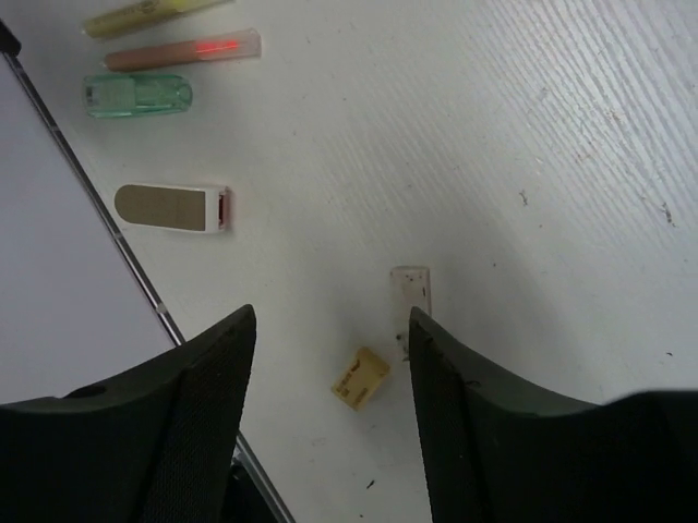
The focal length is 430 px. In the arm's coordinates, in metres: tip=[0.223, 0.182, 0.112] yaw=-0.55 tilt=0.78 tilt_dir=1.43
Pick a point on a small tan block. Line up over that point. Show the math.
Small tan block: at (366, 371)
Going straight down, the gripper lands at: (399, 269)
Gap right in the image: about -0.018 m
Gap up in the image: about -0.063 m
Image right, in the arm's axes = (cos(yaw), sin(yaw)) = (cos(-0.55), sin(-0.55)) = (0.853, -0.523)
Image up, in the arm's axes = (-sin(yaw), cos(yaw)) = (0.523, 0.853)
Move = gap right * image right + gap up * image up = -0.018 * (0.853, -0.523) + (-0.063) * (0.523, 0.853) = (-0.048, -0.044) m
Target = tip + move = (0.223, 0.182) + (-0.048, -0.044) = (0.175, 0.138) m
Length of the move = sqrt((-0.048)^2 + (-0.044)^2) = 0.065 m
Lined up before moving (within 0.02 m)? 0.065 >= 0.02, so no
